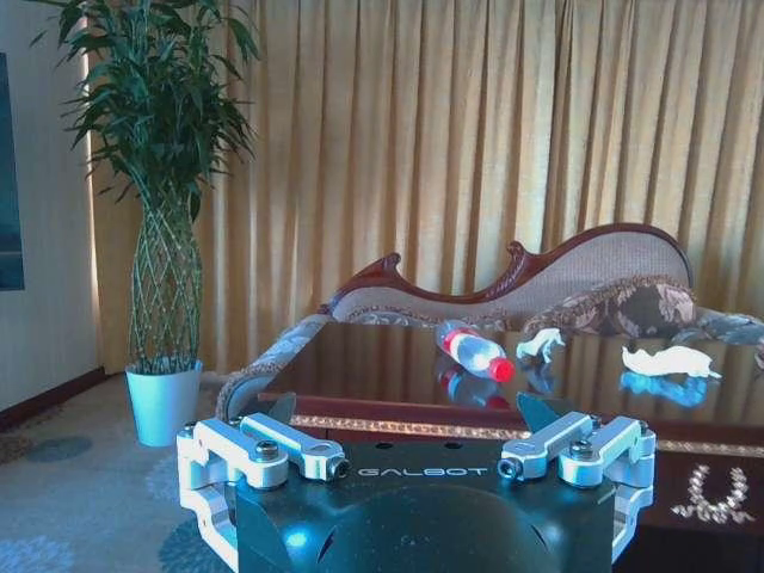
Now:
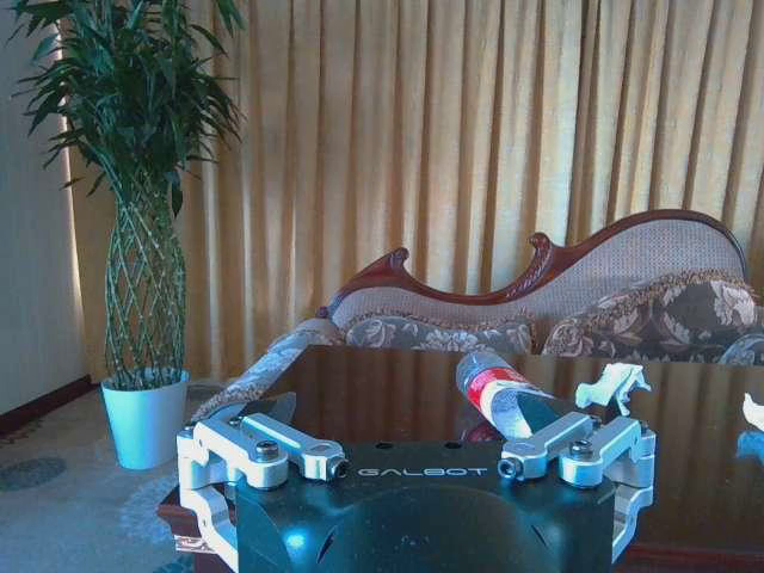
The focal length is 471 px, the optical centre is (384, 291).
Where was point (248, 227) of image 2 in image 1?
[255, 232]
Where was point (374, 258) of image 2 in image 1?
[369, 262]
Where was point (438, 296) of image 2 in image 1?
[427, 296]
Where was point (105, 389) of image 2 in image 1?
[129, 374]
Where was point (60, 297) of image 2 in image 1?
[80, 294]
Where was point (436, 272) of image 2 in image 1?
[425, 275]
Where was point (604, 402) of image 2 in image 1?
[533, 353]
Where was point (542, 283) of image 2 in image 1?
[517, 285]
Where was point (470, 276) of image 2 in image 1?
[456, 278]
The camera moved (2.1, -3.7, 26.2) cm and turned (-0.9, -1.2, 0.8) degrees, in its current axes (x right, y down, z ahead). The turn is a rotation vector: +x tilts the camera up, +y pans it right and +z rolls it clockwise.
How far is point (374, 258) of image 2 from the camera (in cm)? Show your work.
In image 1: (369, 262)
Lens distortion: small
Corrected for the turn = (369, 262) rotated by (0.9, 1.2, -0.8) degrees = (378, 255)
Disparity in x = 378 - 374 = 4 px, too small to triangulate
Depth: about 244.9 cm
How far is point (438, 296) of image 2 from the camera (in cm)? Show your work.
In image 1: (427, 296)
Lens distortion: small
Corrected for the turn = (427, 296) rotated by (0.9, 1.2, -0.8) degrees = (437, 288)
Disparity in y = 288 - 296 = -8 px, too small to triangulate
Depth: about 193.7 cm
